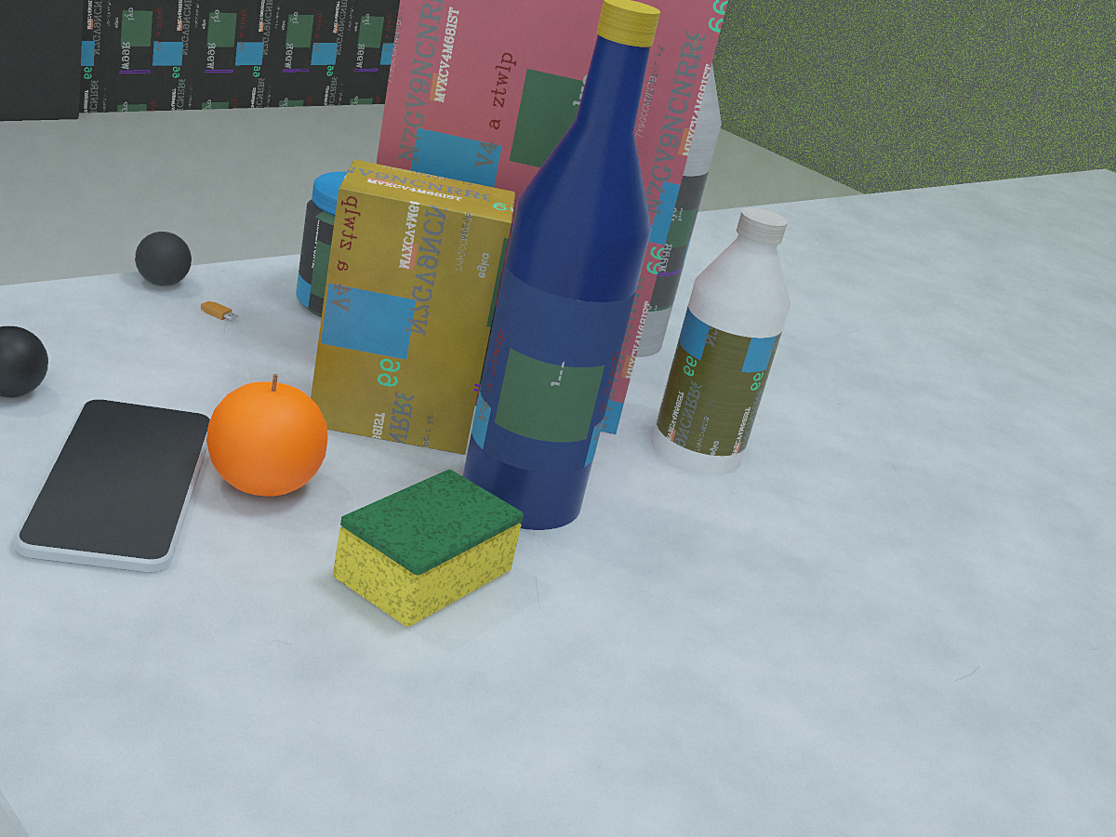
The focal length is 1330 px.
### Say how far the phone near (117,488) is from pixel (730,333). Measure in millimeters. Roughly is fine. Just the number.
383

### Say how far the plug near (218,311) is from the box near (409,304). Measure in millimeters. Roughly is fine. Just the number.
211

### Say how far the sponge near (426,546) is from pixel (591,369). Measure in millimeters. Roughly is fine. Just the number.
143

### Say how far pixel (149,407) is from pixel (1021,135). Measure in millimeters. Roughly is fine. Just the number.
3565

